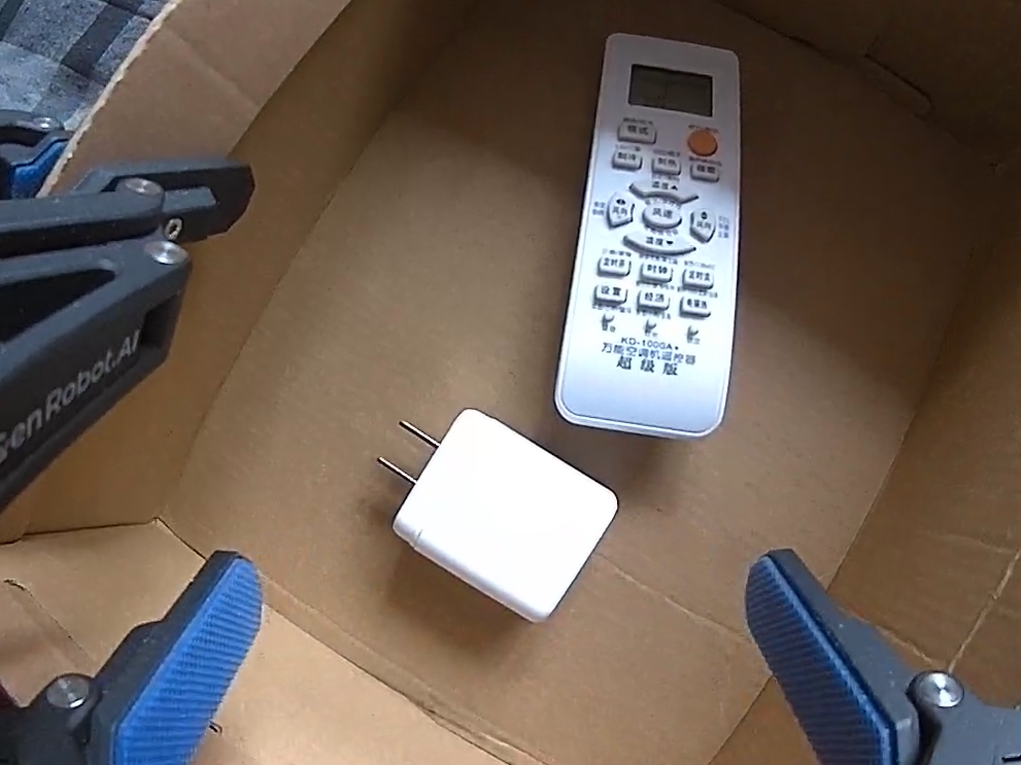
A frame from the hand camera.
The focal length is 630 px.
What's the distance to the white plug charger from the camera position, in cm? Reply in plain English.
Roughly 16.9 cm.
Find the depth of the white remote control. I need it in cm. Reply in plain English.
It's about 17.6 cm away.
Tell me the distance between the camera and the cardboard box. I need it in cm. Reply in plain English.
The camera is 15.5 cm from the cardboard box.
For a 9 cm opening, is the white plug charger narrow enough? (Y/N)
Y
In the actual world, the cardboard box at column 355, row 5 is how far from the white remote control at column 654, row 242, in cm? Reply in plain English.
It comes to 11.1 cm.
